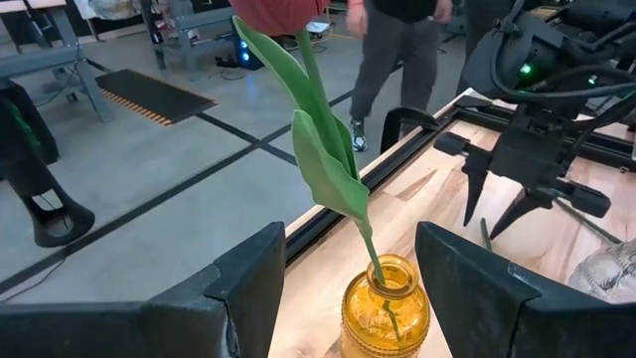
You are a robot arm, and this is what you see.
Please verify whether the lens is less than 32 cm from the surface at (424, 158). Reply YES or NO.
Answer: NO.
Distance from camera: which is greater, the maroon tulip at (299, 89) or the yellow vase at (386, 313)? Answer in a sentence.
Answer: The yellow vase is deeper.
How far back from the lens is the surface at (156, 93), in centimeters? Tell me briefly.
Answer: 280 cm, roughly.
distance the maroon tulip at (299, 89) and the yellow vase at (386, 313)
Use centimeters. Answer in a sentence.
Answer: My estimate is 16 cm.
